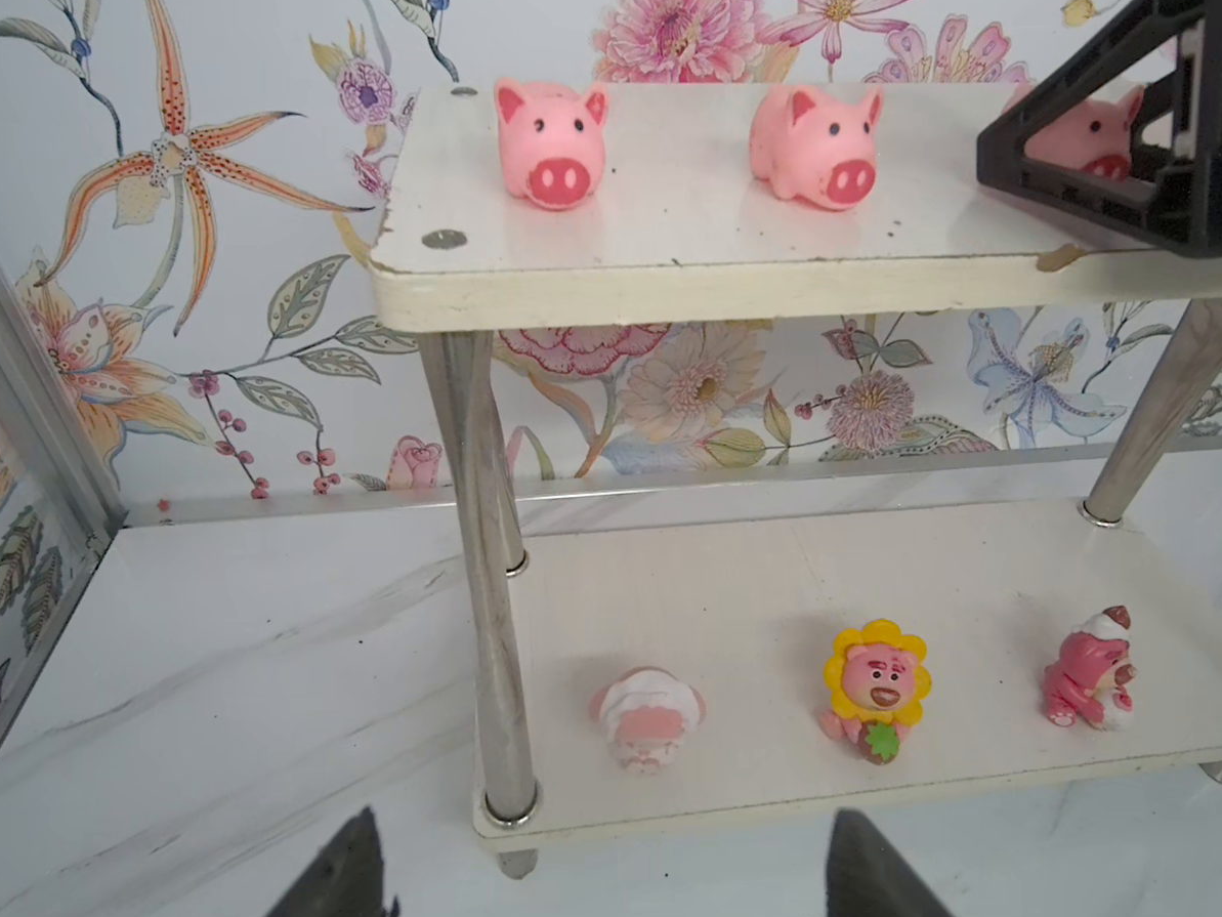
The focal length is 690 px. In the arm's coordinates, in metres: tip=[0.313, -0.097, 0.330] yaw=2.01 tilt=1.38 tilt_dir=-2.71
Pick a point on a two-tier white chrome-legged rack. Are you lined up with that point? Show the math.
Two-tier white chrome-legged rack: pixel (723, 603)
Spot straight below the gripper: below the picture
Offset right in the picture ≈ 0.088 m
Offset up in the picture ≈ 0.265 m
Picture right, in the arm's axes = (cos(yaw), sin(yaw)) = (cos(2.01), sin(2.01)) = (-0.425, 0.905)
Picture up, in the arm's axes = (-sin(yaw), cos(yaw)) = (-0.905, -0.425)
Move = offset right × picture right + offset up × picture up = 0.088 × (-0.425, 0.905) + 0.265 × (-0.905, -0.425) = (-0.277, -0.033) m
Target = tip + move = (0.313, -0.097) + (-0.277, -0.033) = (0.036, -0.130) m
Length of the move = √((-0.277)² + (-0.033)²) = 0.279 m
Lined up (within 0.02 m)? 0.279 ≥ 0.02, so no
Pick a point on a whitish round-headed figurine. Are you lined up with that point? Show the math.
Whitish round-headed figurine: pixel (648, 711)
Spot straight below the gripper: below the picture
Offset right in the picture ≈ 0.029 m
Offset up in the picture ≈ 0.155 m
Picture right, in the arm's axes = (cos(yaw), sin(yaw)) = (cos(2.01), sin(2.01)) = (-0.425, 0.905)
Picture up, in the arm's axes = (-sin(yaw), cos(yaw)) = (-0.905, -0.425)
Move = offset right × picture right + offset up × picture up = 0.029 × (-0.425, 0.905) + 0.155 × (-0.905, -0.425) = (-0.153, -0.040) m
Target = tip + move = (0.313, -0.097) + (-0.153, -0.040) = (0.160, -0.137) m
Length of the move = √((-0.153)² + (-0.040)²) = 0.158 m
Lined up (within 0.02 m)? 0.158 ≥ 0.02, so no
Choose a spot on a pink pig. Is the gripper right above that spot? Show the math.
Pink pig: pixel (552, 126)
Spot straight below the gripper: below the picture
Offset right in the picture ≈ -0.016 m
Offset up in the picture ≈ 0.160 m
Picture right, in the arm's axes = (cos(yaw), sin(yaw)) = (cos(2.01), sin(2.01)) = (-0.425, 0.905)
Picture up, in the arm's axes = (-sin(yaw), cos(yaw)) = (-0.905, -0.425)
Move = offset right × picture right + offset up × picture up = -0.016 × (-0.425, 0.905) + 0.160 × (-0.905, -0.425) = (-0.138, -0.082) m
Target = tip + move = (0.313, -0.097) + (-0.138, -0.082) = (0.175, -0.179) m
Length of the move = √((-0.138)² + (-0.082)²) = 0.161 m
Lined up (within 0.02 m)? 0.161 ≥ 0.02, so no
